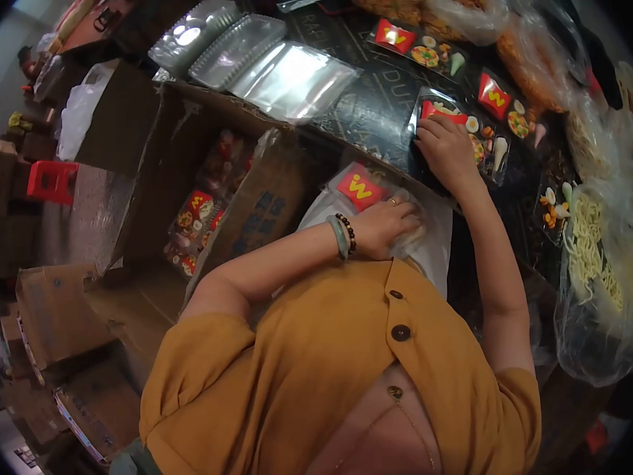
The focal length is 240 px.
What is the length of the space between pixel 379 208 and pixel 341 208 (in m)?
0.084

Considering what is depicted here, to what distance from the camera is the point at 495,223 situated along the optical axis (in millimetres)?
280

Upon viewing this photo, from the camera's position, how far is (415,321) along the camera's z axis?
240mm

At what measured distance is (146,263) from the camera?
66.9 cm

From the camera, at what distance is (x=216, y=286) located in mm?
290

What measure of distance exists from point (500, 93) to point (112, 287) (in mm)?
1045

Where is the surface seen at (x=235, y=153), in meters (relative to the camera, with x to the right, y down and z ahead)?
(-0.258, -0.271, 0.715)

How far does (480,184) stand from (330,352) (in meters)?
0.292

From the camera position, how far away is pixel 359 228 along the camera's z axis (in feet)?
1.151

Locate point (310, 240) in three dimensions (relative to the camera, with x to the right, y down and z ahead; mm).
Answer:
(-8, 4, 326)

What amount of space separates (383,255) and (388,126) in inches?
8.45

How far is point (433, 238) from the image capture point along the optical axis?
43.3 cm

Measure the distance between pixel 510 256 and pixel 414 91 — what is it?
0.320 m

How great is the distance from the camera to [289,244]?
1.051 ft

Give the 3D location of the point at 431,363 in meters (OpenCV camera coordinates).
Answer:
(0.107, 0.115, 0.185)

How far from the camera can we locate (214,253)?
38.6 centimetres

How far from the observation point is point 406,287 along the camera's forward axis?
33.2 cm

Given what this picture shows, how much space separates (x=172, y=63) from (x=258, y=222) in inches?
16.01
